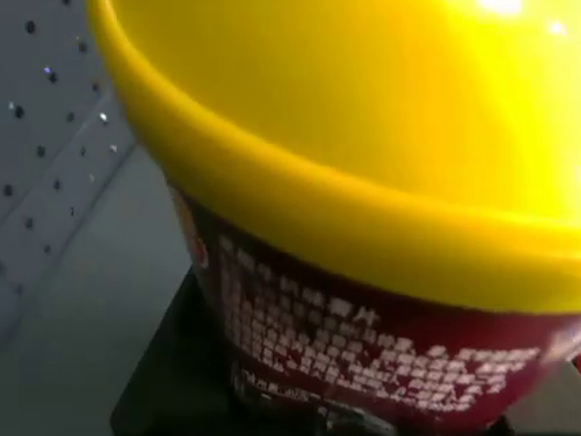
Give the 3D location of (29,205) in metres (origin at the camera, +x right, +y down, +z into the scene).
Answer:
(-0.125, -0.006, 0.217)

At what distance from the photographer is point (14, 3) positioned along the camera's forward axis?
18.0 cm

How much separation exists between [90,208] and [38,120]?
7.1 centimetres

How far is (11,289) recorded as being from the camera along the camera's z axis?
0.709 ft

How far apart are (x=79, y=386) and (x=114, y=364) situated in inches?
0.68

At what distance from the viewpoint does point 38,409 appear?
0.203 meters

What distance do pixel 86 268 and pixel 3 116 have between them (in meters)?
0.090

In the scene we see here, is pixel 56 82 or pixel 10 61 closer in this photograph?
pixel 10 61

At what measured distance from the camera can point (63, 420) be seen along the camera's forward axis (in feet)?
0.660

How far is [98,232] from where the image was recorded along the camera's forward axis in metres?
0.259

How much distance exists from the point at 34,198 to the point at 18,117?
41mm

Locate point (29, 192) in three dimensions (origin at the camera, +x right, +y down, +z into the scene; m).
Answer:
(-0.124, -0.012, 0.215)

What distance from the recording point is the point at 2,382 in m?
0.208

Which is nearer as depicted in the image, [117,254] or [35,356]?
[35,356]

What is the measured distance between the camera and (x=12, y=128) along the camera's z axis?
19.6cm

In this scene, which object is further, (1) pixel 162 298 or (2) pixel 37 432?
(1) pixel 162 298

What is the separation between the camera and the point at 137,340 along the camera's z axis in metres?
0.223
